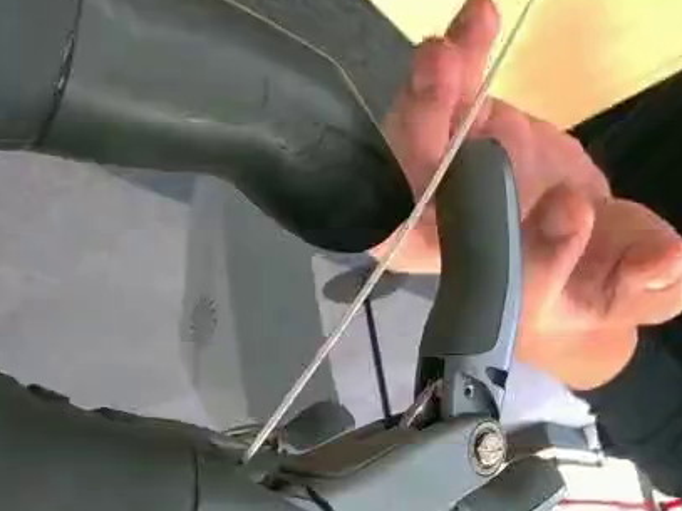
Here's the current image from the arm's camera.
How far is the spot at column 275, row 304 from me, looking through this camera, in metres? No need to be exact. 1.39 m
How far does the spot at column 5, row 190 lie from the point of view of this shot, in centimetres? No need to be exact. 183 cm
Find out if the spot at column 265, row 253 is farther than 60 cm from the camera Yes
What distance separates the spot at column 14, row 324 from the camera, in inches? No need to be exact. 97 in
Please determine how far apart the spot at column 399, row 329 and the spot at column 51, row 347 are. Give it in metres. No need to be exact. 1.33 m
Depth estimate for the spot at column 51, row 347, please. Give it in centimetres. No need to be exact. 265 cm
